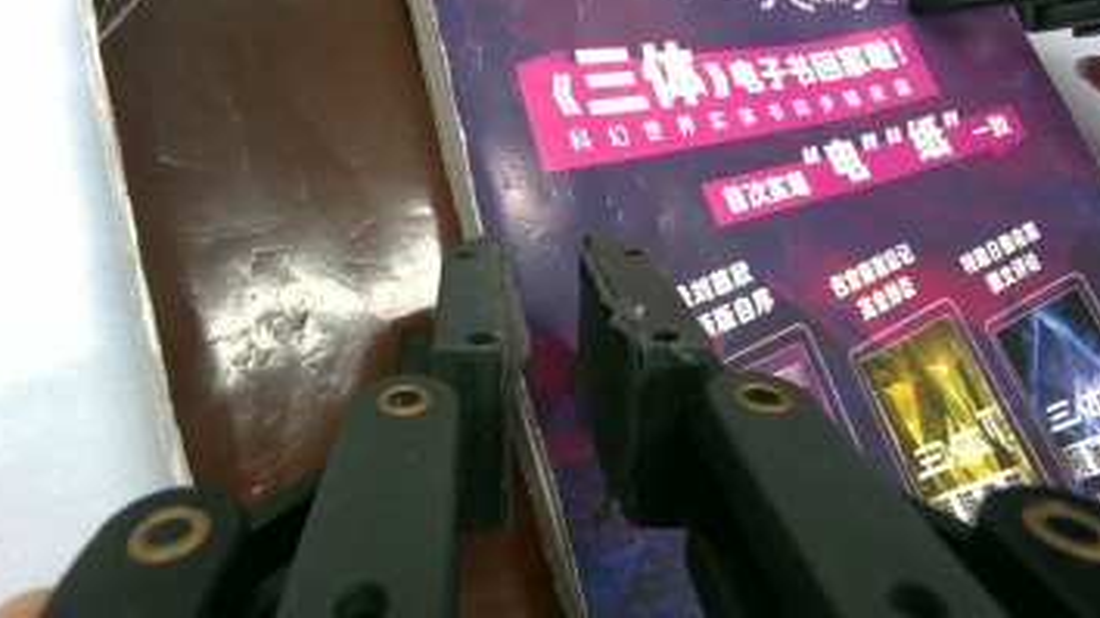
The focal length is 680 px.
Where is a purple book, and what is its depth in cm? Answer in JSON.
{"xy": [825, 184], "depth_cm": 15.3}
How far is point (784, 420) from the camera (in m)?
0.064
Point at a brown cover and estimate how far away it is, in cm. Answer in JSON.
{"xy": [262, 212], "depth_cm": 10.8}
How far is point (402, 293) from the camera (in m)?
0.113
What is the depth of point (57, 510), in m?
0.086
